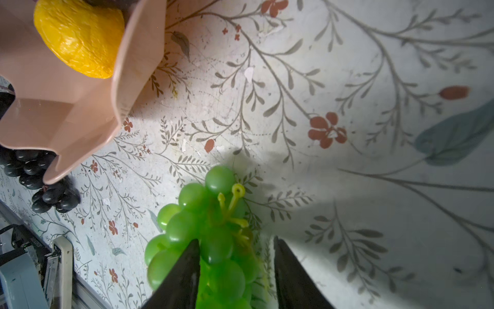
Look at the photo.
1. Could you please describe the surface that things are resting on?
It is a pale surface printed with leafy branches and small reddish flowers.
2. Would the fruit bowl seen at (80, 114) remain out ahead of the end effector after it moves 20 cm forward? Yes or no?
No
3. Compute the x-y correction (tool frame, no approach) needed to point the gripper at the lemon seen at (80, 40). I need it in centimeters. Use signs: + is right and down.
-10.6, -9.7
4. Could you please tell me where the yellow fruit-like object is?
It is in the pink container.
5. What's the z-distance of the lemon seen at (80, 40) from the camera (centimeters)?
11.8
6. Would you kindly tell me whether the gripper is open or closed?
The gripper is open.
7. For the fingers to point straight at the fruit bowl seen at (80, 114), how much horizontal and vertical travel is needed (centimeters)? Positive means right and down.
-14.0, -4.4
